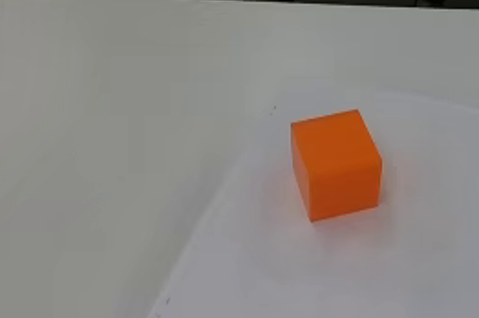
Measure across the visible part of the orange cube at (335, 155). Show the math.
Physical size ≈ 7.1 cm
Opposite edges: (326, 115), (349, 213)
Size in pixels = √((349 − 326)² + (213 − 115)²) = 101 px
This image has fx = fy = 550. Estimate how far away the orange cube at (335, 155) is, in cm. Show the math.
Distance = focal length × physical size ÷ size in pixels = 550 × 7.1 ÷ 101 = 38.7 cm
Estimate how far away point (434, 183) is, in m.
0.409
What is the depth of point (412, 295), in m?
0.349
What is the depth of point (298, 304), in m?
0.348
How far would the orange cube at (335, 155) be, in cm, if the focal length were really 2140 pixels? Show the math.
Distance = focal length × physical size ÷ size in pixels = 2140 × 7.1 ÷ 101 = 150.4 cm
